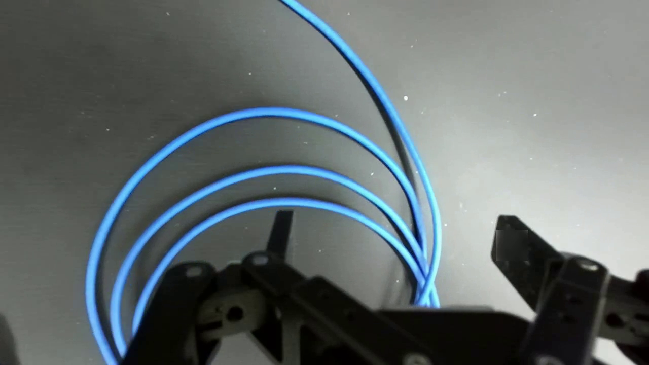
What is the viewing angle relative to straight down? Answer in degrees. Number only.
9
